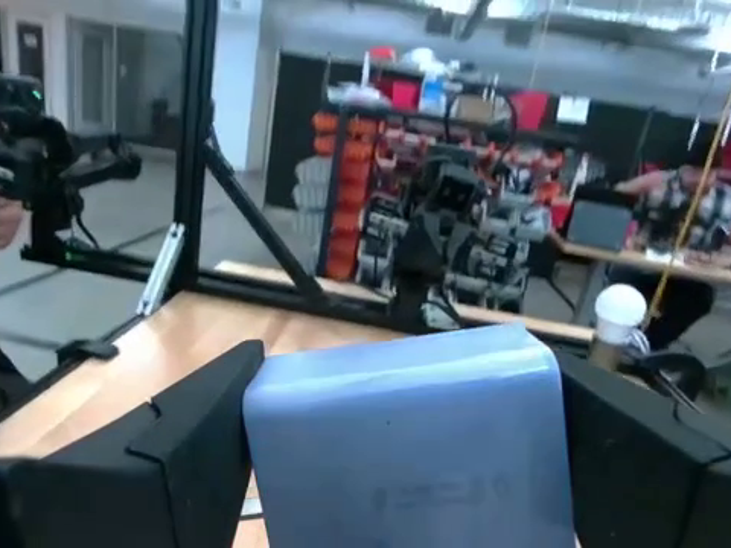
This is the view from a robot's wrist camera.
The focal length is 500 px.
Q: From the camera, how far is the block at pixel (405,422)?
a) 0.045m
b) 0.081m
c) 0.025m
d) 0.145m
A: b) 0.081m
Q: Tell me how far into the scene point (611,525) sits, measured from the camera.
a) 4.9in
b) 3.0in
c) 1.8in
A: b) 3.0in
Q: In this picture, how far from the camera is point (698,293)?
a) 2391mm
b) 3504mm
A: a) 2391mm
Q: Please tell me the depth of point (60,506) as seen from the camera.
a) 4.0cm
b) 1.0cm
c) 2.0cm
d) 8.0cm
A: a) 4.0cm
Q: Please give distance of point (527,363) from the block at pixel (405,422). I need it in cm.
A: 2.2cm
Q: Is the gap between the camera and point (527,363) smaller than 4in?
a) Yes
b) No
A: a) Yes
